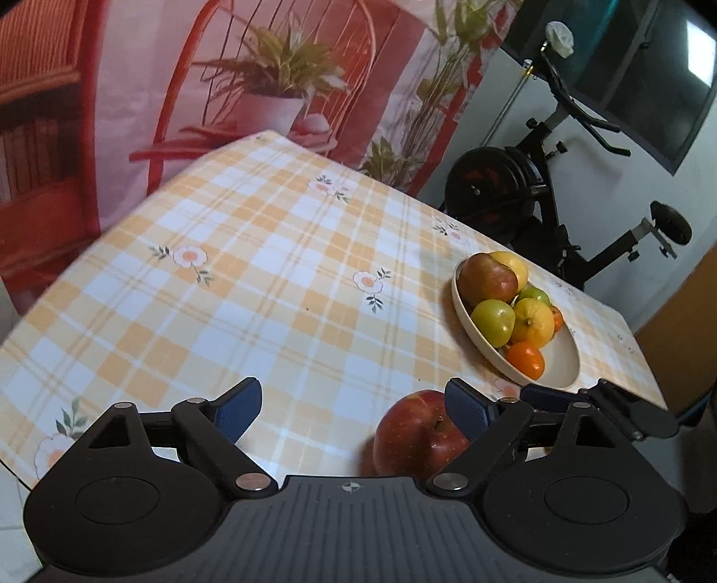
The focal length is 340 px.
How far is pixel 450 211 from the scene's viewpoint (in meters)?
1.580

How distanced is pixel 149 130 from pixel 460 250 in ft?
1.674

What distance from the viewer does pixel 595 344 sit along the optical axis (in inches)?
17.50

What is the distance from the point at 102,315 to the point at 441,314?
307 mm

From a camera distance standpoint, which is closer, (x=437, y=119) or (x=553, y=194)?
(x=437, y=119)

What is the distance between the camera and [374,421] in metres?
0.224

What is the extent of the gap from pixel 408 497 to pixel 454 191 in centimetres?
166.2

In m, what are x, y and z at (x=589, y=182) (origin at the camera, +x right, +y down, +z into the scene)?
(1.125, -0.571, 1.207)

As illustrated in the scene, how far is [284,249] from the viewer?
0.316m

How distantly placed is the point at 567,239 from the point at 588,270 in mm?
180

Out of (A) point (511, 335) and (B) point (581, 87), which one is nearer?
(A) point (511, 335)

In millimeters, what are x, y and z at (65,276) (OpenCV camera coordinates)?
(-229, -22, 196)

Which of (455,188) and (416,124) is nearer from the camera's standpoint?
(416,124)

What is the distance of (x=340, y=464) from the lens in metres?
0.193

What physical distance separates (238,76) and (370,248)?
374 mm

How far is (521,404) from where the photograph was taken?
9.3 cm

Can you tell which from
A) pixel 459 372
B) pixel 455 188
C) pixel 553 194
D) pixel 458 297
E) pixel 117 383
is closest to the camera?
pixel 117 383

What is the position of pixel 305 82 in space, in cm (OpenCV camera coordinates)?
(-8.4, -41.3, 52.4)

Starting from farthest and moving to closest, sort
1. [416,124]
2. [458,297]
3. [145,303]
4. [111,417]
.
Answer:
[416,124], [458,297], [145,303], [111,417]

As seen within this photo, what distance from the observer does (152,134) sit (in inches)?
16.10

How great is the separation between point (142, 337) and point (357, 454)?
16.5cm

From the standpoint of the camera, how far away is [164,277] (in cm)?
23.7

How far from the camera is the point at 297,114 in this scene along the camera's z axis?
1.888 ft
